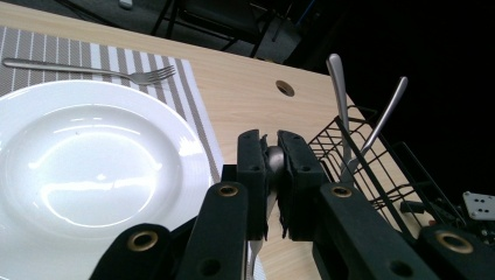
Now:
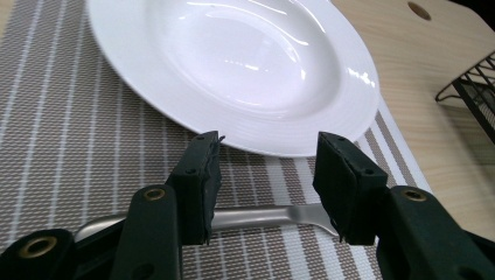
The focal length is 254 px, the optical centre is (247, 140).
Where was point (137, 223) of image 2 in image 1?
on the gripper
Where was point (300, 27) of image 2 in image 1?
[156, 141]
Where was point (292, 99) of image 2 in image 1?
[140, 211]
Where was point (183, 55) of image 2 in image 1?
[38, 191]
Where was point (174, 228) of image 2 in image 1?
on the gripper
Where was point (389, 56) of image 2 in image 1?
hidden
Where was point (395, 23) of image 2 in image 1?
[259, 106]
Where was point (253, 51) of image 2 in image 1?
[111, 170]
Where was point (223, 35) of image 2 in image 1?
[83, 160]
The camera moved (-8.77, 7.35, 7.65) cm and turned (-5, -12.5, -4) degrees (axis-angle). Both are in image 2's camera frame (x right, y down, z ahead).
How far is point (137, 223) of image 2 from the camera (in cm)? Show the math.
Same point in image 1: it moves with the camera, so can't triangulate
Depth by eye ≈ 5.8 cm
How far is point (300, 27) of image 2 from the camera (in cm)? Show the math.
Same point in image 1: (156, 141)
Lens distortion: small
Corrected for the turn = (156, 141) rotated by (5, 12.5, 4) degrees = (215, 115)
Disparity in y = 115 − 27 = 88 px
Pixels from centre = 115 − 140 = -25 px
Depth = (focal length × move down − pixels from centre × move ahead) ÷ disparity = (254 × 7.35 − (-25) × 7.65) ÷ 88 = (1866.9 − (-191.25)) ÷ 88 = 2058.15 ÷ 88 = 23.4 cm
